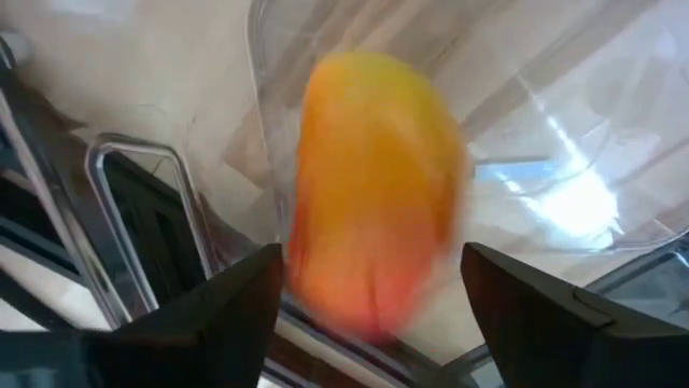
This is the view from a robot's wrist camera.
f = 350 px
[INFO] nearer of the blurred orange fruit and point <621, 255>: The blurred orange fruit
